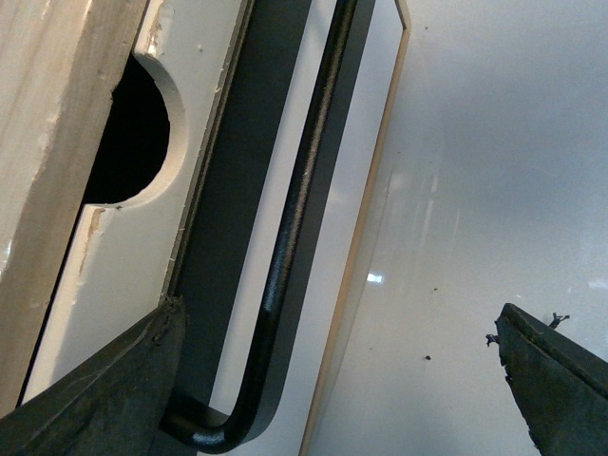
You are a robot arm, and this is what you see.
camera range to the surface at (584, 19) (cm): 24
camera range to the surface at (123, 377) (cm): 7
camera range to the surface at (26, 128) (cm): 9
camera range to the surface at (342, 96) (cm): 11
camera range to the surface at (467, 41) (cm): 27
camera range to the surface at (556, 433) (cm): 8
